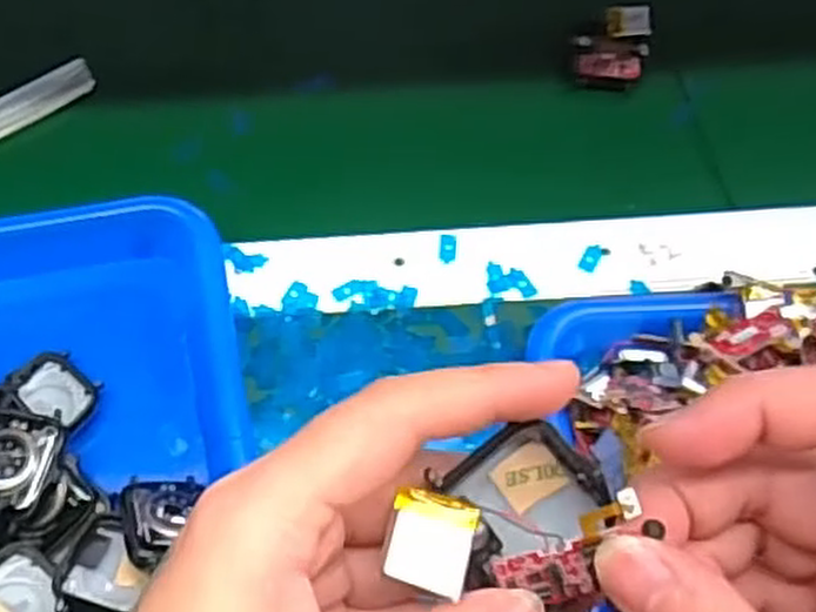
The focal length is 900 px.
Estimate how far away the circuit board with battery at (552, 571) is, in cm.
20.4
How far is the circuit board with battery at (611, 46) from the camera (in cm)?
49.9
